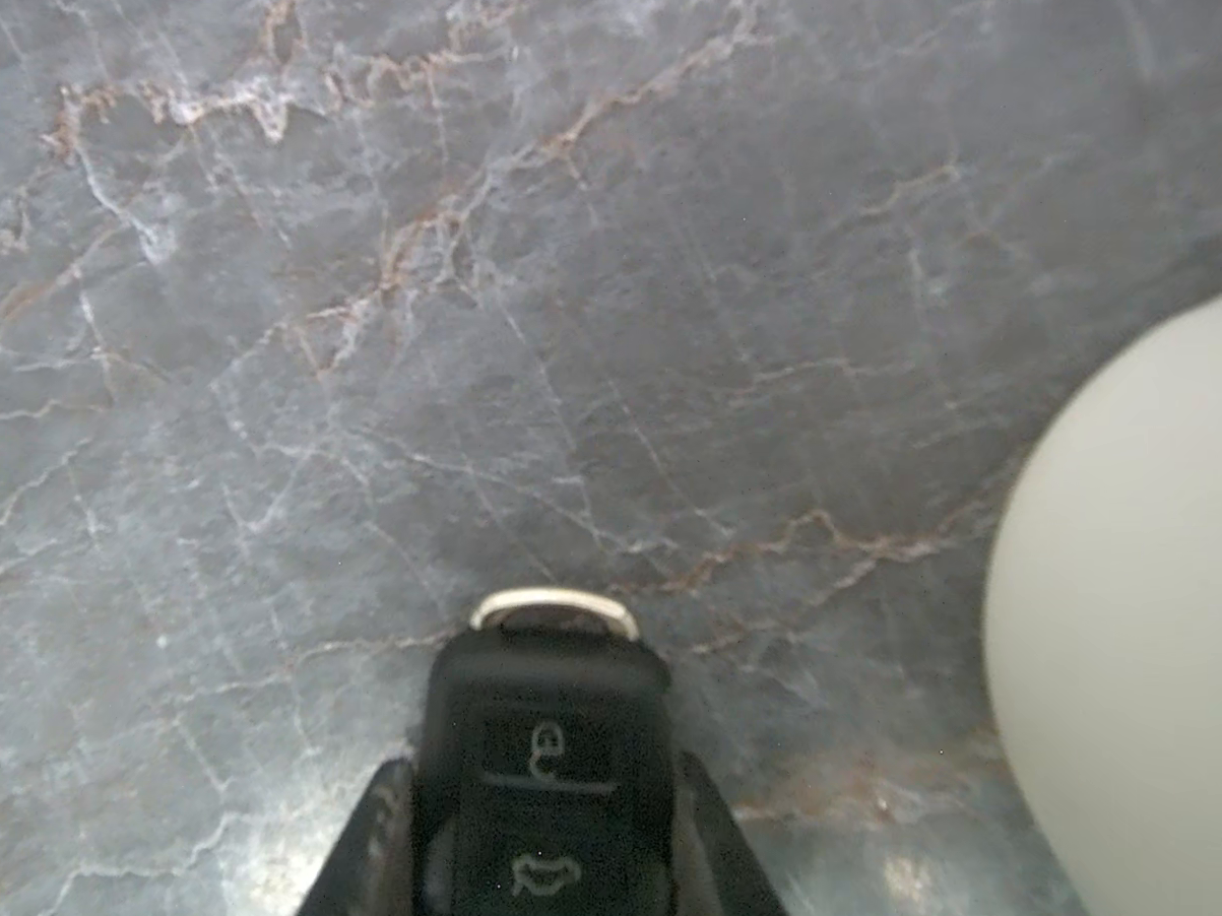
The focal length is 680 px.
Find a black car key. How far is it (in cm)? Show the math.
Location: (540, 835)
Endpoints: (414, 791), (673, 791)
Apparent size = 673 - 414 = 259 px
Actual size ≈ 3.1 cm
Distance = focal length · actual size / apparent size = 680 · 3.1 / 259 = 8.1 cm
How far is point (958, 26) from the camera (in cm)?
9.1
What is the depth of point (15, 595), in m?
0.108
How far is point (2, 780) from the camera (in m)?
0.110
